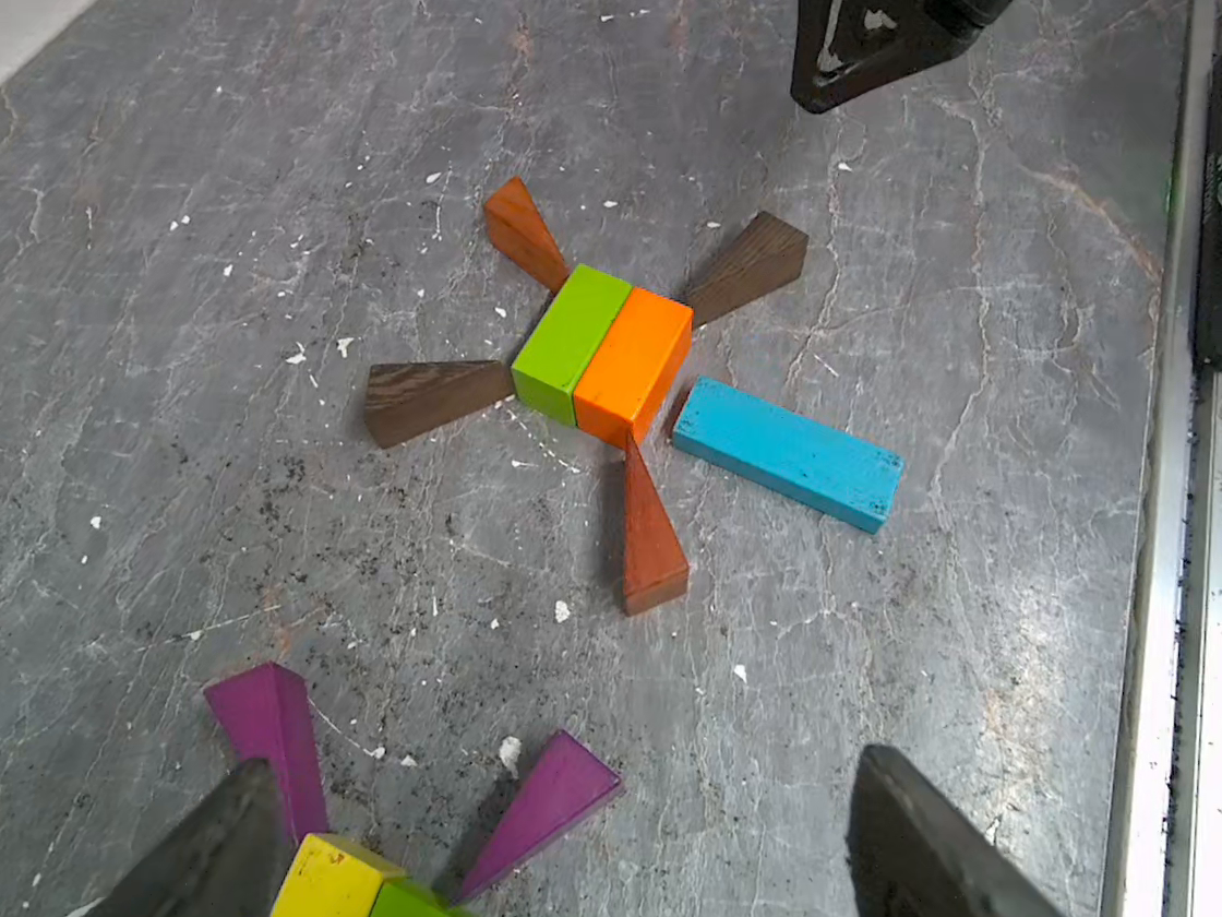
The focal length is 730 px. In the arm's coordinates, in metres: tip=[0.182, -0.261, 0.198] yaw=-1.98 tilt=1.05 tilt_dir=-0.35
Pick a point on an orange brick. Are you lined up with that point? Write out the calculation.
Orange brick: pixel (629, 378)
Where the gripper would land, going straight down: (627, 860)
Gap right in the picture ≈ 0.010 m
Gap up in the picture ≈ 0.162 m
Picture right, in the arm's axes = (cos(yaw), sin(yaw)) = (cos(-1.98), sin(-1.98)) = (-0.398, -0.917)
Picture up, in the arm's axes = (-sin(yaw), cos(yaw)) = (0.917, -0.398)
Move = gap right * picture right + gap up * picture up = 0.010 * (-0.398, -0.917) + 0.162 * (0.917, -0.398) = (0.145, -0.074) m
Target = tip + move = (0.182, -0.261) + (0.145, -0.074) = (0.327, -0.335) m
Distance to move = sqrt(0.145^2 + (-0.074)^2) = 0.163 m
Lined up (within 0.02 m)? 0.163 >= 0.02, so no
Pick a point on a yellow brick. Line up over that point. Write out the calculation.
Yellow brick: pixel (338, 873)
Where the gripper would land, going straight down: (627, 860)
Gap right in the picture ≈ -0.090 m
Gap up in the picture ≈ -0.004 m
Picture right, in the arm's axes = (cos(yaw), sin(yaw)) = (cos(-1.98), sin(-1.98)) = (-0.398, -0.917)
Picture up, in the arm's axes = (-sin(yaw), cos(yaw)) = (0.917, -0.398)
Move = gap right * picture right + gap up * picture up = -0.090 * (-0.398, -0.917) + (-0.004) * (0.917, -0.398) = (0.032, 0.084) m
Target = tip + move = (0.182, -0.261) + (0.032, 0.084) = (0.214, -0.177) m
Distance to move = sqrt(0.032^2 + 0.084^2) = 0.090 m
Lined up before moving (within 0.02 m)? 0.090 >= 0.02, so no
